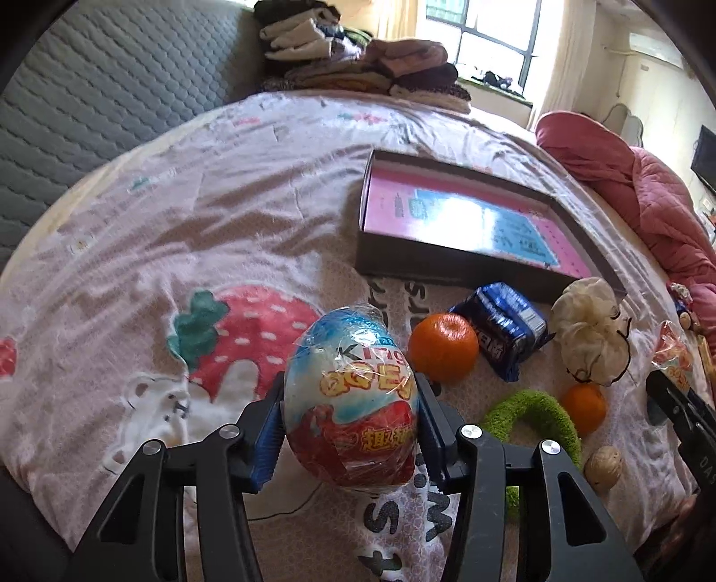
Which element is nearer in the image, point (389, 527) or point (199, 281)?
point (389, 527)

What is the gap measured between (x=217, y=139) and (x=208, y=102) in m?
0.53

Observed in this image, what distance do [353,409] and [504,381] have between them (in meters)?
0.12

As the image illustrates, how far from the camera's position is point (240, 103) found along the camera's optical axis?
612 mm

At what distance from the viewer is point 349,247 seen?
0.23 m

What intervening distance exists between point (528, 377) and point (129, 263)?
322 mm

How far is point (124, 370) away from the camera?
0.13 metres

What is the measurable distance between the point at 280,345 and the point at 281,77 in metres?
1.37

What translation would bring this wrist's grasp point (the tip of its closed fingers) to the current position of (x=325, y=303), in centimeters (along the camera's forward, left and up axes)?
(5.1, 1.9, 3.7)

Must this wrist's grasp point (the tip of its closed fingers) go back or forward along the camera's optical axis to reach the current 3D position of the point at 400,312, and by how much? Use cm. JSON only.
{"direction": "forward", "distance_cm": 5.3}

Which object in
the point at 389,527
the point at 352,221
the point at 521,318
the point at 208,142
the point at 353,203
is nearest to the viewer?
the point at 389,527

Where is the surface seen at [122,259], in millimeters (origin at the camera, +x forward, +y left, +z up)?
(180, 206, 42)

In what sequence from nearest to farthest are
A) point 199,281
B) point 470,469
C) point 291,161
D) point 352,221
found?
point 470,469, point 199,281, point 352,221, point 291,161

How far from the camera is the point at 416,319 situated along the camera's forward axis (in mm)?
181

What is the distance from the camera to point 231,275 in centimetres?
18.8

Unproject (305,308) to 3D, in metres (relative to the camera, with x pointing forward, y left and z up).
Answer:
(0.175, 0.031, -0.001)

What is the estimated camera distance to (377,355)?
91 millimetres

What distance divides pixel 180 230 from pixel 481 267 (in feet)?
0.88

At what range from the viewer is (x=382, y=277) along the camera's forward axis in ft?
0.68

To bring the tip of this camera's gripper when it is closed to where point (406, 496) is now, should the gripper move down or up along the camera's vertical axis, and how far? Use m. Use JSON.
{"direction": "down", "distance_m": 0.056}

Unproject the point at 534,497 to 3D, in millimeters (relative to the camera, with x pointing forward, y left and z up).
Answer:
(49, -49, -51)

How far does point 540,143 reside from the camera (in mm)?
684

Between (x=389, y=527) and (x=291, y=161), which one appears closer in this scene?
(x=389, y=527)

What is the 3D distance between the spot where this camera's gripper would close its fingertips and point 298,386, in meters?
0.05

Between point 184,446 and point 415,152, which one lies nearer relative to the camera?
point 184,446

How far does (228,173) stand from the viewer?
30.1cm

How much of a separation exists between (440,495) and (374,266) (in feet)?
0.53
